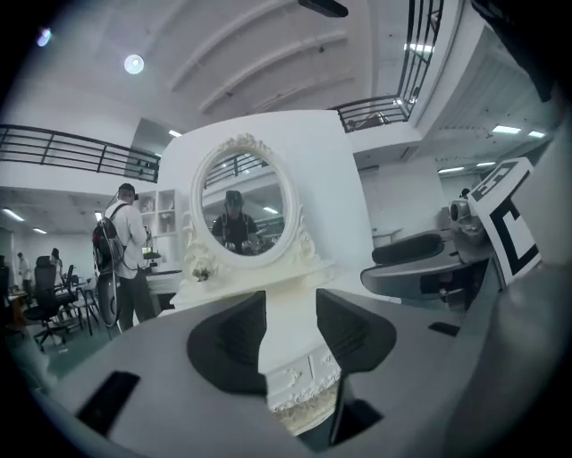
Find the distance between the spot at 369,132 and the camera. Maybe 203.0 cm.
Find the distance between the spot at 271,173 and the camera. Maybe 75.4 cm.
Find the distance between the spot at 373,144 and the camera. Maybe 202.2 cm.
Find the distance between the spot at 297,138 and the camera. Maybe 105.8 cm.
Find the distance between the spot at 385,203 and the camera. Maybe 277.4 cm.
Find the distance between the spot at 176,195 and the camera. Maybe 157.0 cm.
